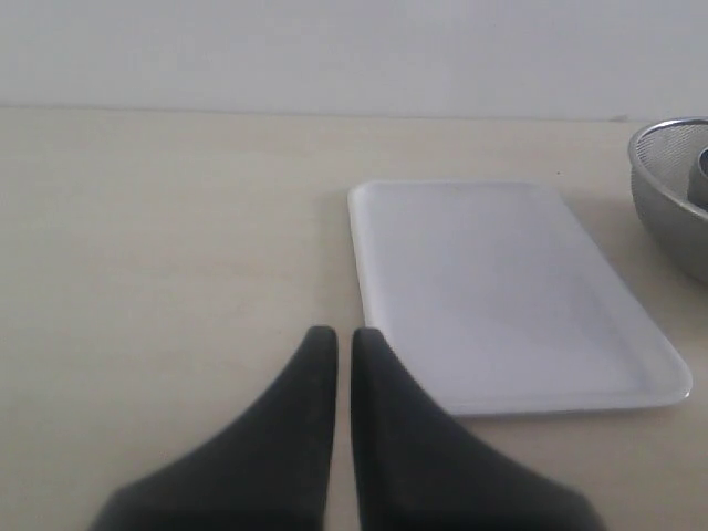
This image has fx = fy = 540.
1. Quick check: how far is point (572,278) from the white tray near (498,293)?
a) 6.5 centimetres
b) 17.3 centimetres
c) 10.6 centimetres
a)
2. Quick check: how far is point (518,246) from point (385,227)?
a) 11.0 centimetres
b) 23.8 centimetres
a)
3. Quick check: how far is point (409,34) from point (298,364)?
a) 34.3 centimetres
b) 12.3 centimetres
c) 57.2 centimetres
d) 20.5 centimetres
c)
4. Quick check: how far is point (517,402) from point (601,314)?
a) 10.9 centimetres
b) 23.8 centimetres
a)
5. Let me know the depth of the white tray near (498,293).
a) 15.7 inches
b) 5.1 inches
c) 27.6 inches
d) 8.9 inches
a)
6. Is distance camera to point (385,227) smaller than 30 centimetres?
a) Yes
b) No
b)
